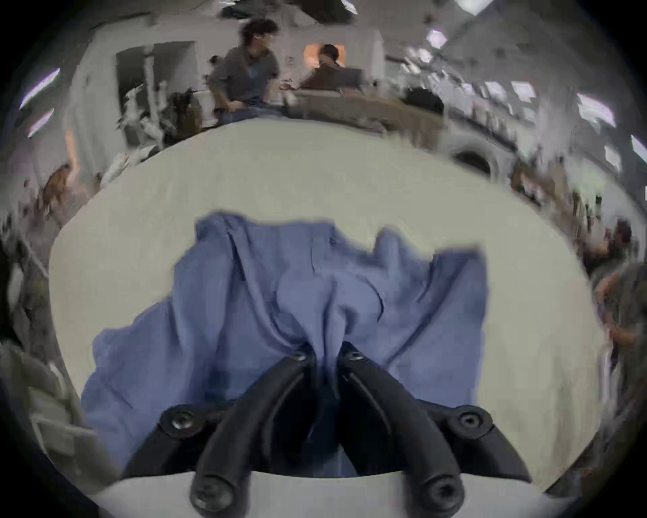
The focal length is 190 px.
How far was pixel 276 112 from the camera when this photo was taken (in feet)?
3.010

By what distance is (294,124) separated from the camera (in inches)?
24.05

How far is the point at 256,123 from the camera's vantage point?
0.633m

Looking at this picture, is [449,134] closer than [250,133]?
No

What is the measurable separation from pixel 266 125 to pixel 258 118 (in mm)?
242

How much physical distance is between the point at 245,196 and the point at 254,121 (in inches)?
27.00

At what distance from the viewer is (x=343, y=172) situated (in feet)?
0.999

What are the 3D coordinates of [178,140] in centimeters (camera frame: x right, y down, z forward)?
(-176.4, -145.1, 159.5)

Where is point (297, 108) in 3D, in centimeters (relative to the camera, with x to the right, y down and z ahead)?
(-17.9, -105.2, 105.7)

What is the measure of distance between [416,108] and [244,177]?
40.29 inches

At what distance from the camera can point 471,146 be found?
0.822 metres

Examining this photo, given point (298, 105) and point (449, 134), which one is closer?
point (449, 134)

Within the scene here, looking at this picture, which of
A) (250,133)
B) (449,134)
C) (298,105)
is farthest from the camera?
(298,105)

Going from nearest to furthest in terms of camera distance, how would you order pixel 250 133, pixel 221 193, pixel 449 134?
1. pixel 221 193
2. pixel 250 133
3. pixel 449 134

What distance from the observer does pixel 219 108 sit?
3.100ft

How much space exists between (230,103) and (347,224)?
139.4cm

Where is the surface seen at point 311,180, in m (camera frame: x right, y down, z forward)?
(-0.019, -0.119, 0.273)

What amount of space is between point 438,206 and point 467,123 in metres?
1.073

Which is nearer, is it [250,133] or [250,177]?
[250,177]

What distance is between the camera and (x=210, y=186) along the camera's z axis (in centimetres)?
25.4

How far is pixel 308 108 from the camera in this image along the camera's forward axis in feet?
3.421

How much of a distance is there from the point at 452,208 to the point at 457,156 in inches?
41.60

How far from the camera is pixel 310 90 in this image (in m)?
0.763
